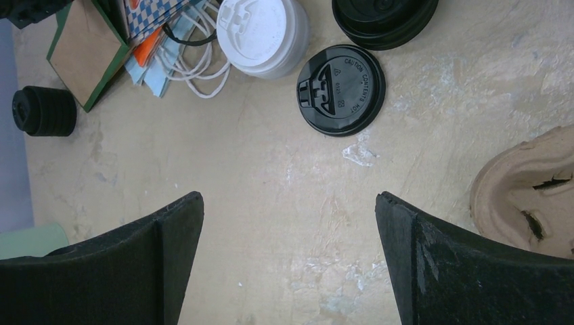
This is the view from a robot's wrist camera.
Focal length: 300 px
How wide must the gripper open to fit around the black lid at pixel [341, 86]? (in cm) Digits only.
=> 8
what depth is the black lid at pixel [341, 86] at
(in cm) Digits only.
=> 28
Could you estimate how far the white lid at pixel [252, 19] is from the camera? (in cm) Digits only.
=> 29
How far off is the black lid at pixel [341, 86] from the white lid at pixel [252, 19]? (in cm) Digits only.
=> 11
